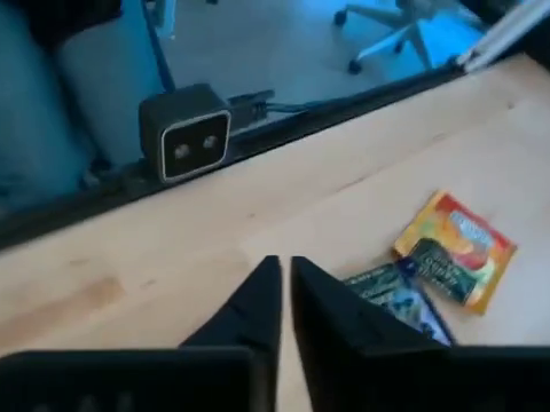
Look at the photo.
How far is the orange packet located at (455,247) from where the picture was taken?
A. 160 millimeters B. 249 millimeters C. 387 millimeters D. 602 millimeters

B

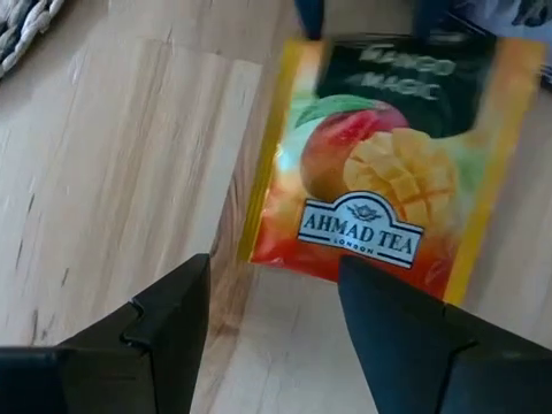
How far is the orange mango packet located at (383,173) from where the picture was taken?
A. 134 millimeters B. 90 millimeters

B

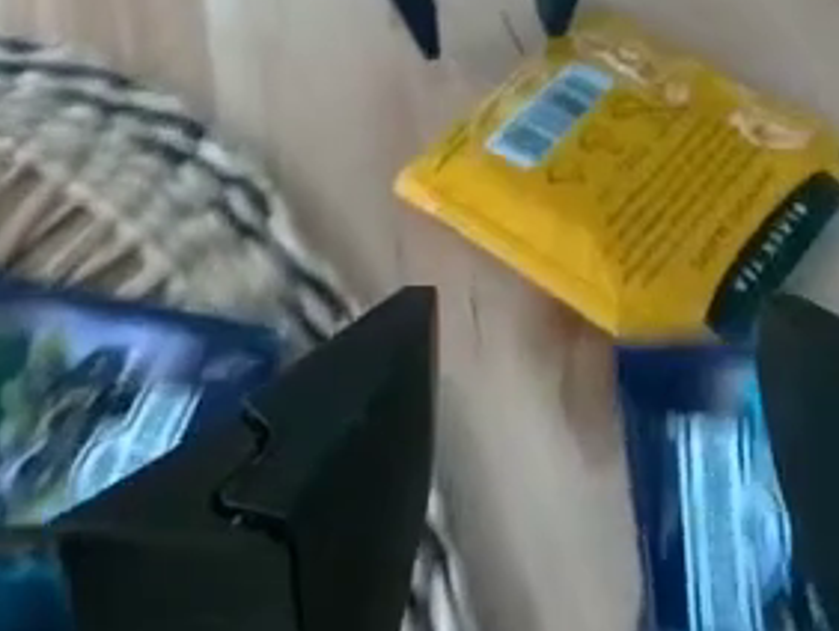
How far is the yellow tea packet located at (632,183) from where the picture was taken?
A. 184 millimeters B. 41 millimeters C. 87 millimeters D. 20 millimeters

A

